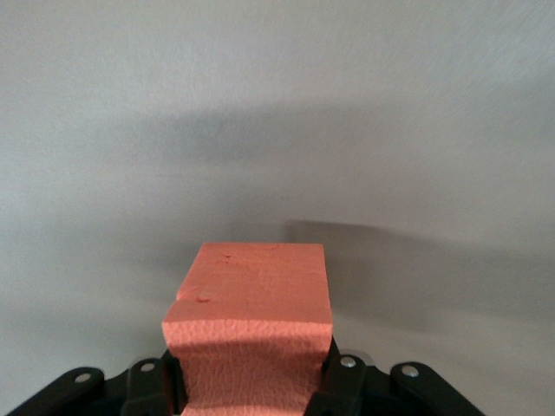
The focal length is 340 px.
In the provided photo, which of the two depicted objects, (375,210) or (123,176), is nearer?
(375,210)

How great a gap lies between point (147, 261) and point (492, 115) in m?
0.240

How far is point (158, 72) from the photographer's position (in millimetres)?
207

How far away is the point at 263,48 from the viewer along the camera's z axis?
0.183 meters

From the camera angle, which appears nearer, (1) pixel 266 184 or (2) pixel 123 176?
(1) pixel 266 184

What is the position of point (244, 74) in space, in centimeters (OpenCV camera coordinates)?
(-2.0, -7.7, 19.1)

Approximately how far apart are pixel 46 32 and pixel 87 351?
0.274 meters

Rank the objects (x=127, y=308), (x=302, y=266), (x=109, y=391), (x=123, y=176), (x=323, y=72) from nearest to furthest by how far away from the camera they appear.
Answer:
(x=109, y=391) → (x=302, y=266) → (x=323, y=72) → (x=123, y=176) → (x=127, y=308)

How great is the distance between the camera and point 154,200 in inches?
9.38

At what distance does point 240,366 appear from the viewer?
0.119m

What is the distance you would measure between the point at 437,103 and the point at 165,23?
0.522 feet

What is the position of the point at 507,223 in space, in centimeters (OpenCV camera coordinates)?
(11.6, 0.7, 16.9)

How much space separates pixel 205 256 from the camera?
0.511ft

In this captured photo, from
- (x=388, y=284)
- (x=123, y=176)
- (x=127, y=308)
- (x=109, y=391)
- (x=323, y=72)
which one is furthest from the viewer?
(x=127, y=308)

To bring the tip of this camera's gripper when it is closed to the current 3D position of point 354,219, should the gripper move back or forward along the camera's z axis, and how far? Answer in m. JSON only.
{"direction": "forward", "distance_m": 0.031}

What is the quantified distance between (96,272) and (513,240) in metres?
0.298

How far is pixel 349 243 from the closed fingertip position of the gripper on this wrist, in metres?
0.075

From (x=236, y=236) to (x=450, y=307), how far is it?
13.7 cm

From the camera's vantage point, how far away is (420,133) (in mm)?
170

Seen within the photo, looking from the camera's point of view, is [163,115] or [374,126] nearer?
[374,126]

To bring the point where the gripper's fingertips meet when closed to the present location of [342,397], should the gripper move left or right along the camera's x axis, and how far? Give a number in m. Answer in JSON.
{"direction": "right", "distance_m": 0.028}

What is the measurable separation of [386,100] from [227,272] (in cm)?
11.6

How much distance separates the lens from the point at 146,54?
0.676 feet

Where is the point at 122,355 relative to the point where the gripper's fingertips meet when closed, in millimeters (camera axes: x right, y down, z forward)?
(-132, 74, 139)

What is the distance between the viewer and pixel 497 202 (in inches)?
6.61

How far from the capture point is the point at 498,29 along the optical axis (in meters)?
0.147

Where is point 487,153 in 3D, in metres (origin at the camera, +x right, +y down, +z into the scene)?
(0.102, -0.027, 0.163)
